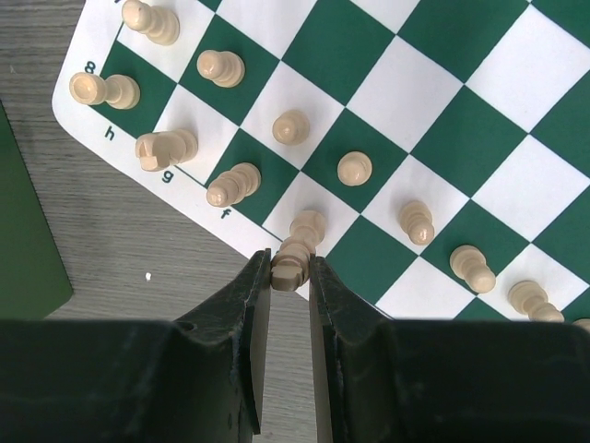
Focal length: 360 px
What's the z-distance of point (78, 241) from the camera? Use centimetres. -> 21.2 cm
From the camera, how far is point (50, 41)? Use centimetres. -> 18.1 cm
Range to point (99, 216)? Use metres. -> 0.205 m
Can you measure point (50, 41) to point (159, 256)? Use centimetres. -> 12.3 cm
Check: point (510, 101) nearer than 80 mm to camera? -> no
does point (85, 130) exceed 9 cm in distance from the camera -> yes
